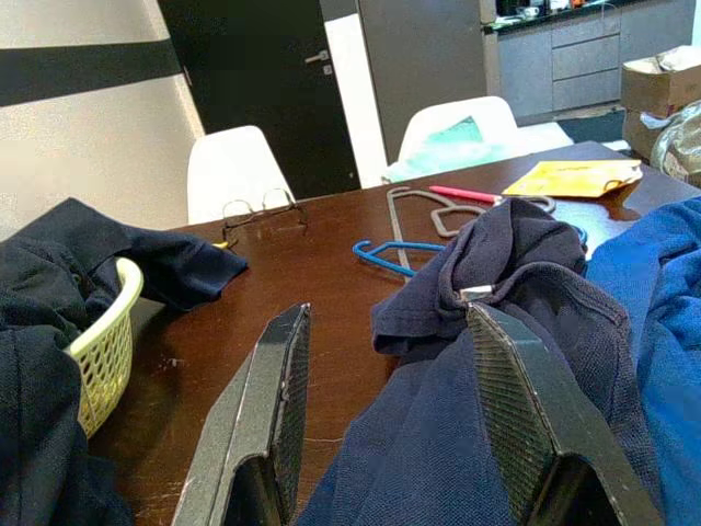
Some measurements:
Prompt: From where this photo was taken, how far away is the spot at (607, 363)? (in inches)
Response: The camera sees the spot at (607, 363) at a depth of 8.9 in.

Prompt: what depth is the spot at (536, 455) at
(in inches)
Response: The distance from the camera to the spot at (536, 455) is 2.9 in.

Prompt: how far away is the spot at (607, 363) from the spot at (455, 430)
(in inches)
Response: The 3D distance between the spot at (455, 430) and the spot at (607, 363) comes to 3.3 in.

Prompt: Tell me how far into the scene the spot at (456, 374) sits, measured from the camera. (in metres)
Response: The z-distance from the camera to the spot at (456, 374) is 0.260 m.

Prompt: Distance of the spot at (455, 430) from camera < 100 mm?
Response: no

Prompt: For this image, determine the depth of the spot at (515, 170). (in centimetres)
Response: The distance between the lens and the spot at (515, 170) is 69.8 cm.

